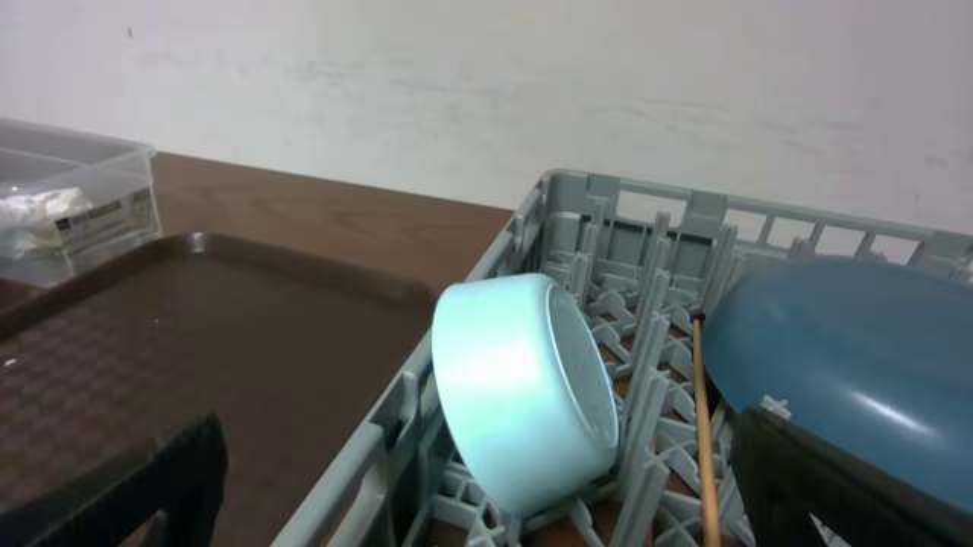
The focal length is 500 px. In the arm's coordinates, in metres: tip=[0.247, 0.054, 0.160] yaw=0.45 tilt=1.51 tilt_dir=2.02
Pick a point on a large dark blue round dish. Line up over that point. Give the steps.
Large dark blue round dish: at (839, 335)
Where the gripper would land: below the picture
Error right in the picture: about 0.188 m
Error up in the picture: about 0.143 m
Picture right, in the arm's axes = (cos(yaw), sin(yaw)) = (cos(0.45), sin(0.45)) = (0.900, 0.435)
Picture up, in the arm's axes = (-sin(yaw), cos(yaw)) = (-0.435, 0.900)
Move = error right * picture right + error up * picture up = 0.188 * (0.900, 0.435) + 0.143 * (-0.435, 0.900) = (0.107, 0.210) m
Target = tip + move = (0.247, 0.054) + (0.107, 0.210) = (0.354, 0.264) m
Distance to move = sqrt(0.107^2 + 0.210^2) = 0.236 m
Already lined up (within 0.02 m)? 0.236 >= 0.02, so no
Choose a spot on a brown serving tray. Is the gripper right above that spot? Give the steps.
Brown serving tray: at (234, 327)
Where the gripper would land: below the picture
Error right in the picture: about -0.190 m
Error up in the picture: about 0.251 m
Picture right, in the arm's axes = (cos(yaw), sin(yaw)) = (cos(0.45), sin(0.45)) = (0.900, 0.435)
Picture up, in the arm's axes = (-sin(yaw), cos(yaw)) = (-0.435, 0.900)
Move = error right * picture right + error up * picture up = -0.190 * (0.900, 0.435) + 0.251 * (-0.435, 0.900) = (-0.280, 0.143) m
Target = tip + move = (0.247, 0.054) + (-0.280, 0.143) = (-0.033, 0.197) m
Distance to move = sqrt((-0.280)^2 + 0.143^2) = 0.314 m
Lined up (within 0.02 m)? 0.314 >= 0.02, so no
